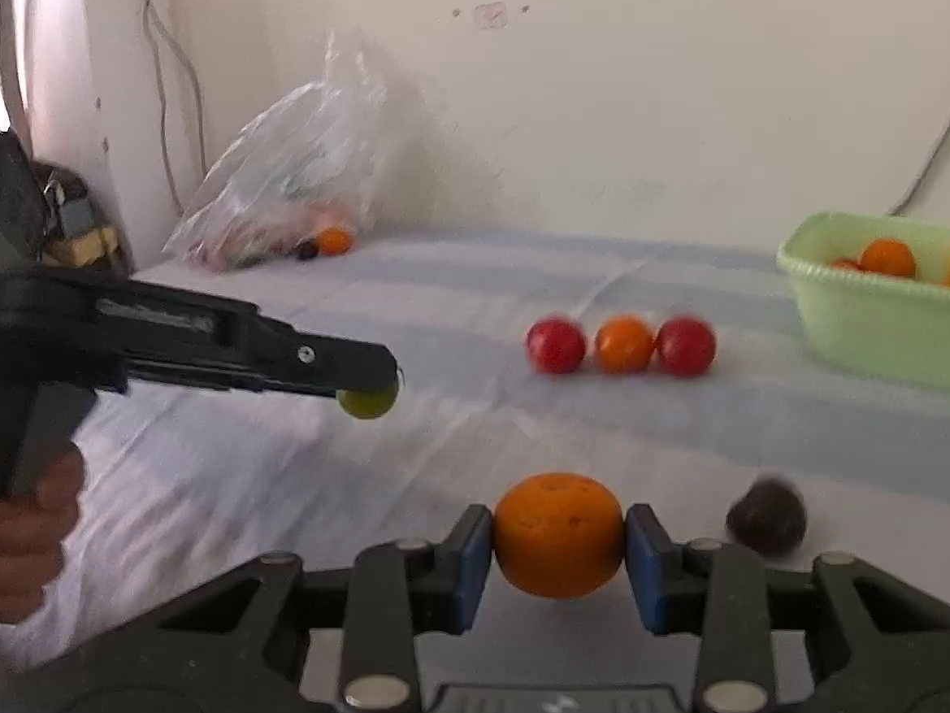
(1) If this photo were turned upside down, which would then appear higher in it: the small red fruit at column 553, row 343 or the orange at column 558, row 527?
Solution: The orange
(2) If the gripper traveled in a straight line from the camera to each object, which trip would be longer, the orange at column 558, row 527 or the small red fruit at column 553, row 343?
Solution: The small red fruit
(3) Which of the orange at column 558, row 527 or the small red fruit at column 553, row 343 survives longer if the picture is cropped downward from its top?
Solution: The orange
